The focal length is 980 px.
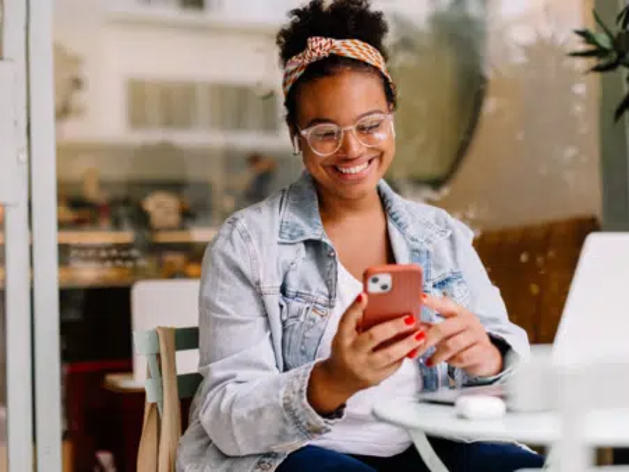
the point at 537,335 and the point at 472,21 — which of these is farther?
the point at 472,21

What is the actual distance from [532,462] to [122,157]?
13.0ft

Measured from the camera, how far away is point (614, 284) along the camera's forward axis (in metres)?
1.40

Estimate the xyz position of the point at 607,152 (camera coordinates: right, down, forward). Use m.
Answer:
(1.14, -0.32, 3.84)

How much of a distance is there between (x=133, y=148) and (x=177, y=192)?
0.35 metres

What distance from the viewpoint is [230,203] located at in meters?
5.55

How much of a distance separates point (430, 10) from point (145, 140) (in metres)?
1.78

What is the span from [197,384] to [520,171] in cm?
244

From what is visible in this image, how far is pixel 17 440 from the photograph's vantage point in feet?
8.99

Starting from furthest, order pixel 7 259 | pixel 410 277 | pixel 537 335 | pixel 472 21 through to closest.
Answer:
pixel 472 21 → pixel 537 335 → pixel 7 259 → pixel 410 277

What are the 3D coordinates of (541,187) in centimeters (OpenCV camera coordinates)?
(95, -20, 411)

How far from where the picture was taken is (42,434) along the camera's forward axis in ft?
9.07

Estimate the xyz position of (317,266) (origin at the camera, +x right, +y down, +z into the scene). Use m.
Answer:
(0.01, 0.06, 2.04)

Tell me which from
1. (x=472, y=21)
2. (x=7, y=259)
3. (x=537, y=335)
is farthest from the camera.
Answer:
(x=472, y=21)

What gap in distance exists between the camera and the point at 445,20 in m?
4.65

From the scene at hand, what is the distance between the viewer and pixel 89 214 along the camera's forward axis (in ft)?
16.3

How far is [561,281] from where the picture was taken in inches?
148

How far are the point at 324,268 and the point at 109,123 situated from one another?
354cm

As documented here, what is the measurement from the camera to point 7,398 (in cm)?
273

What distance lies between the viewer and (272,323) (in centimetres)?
195

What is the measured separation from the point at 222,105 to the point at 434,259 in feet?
11.5

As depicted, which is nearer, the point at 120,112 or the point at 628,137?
the point at 628,137

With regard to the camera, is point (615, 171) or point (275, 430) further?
point (615, 171)
